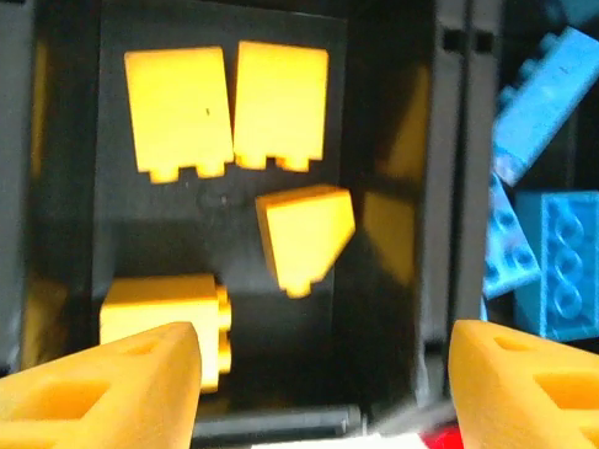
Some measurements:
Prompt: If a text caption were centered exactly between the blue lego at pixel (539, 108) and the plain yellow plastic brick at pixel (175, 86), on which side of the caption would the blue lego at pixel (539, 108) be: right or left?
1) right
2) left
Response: 1

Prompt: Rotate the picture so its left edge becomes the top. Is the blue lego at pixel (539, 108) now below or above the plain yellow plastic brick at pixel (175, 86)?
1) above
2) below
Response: 2

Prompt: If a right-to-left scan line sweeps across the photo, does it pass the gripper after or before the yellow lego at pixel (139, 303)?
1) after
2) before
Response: 2

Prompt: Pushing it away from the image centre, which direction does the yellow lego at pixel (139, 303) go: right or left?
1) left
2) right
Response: 1

